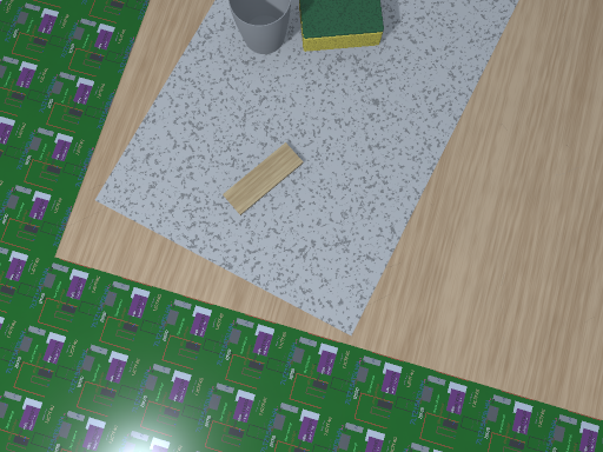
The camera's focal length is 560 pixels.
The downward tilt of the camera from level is 80 degrees.
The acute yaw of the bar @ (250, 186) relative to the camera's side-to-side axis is 41 degrees.
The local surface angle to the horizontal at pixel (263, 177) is 0 degrees.
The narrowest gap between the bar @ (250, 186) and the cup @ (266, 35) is 12 cm.
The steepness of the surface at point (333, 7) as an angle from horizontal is 0 degrees.
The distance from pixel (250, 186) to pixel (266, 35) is 18 cm.
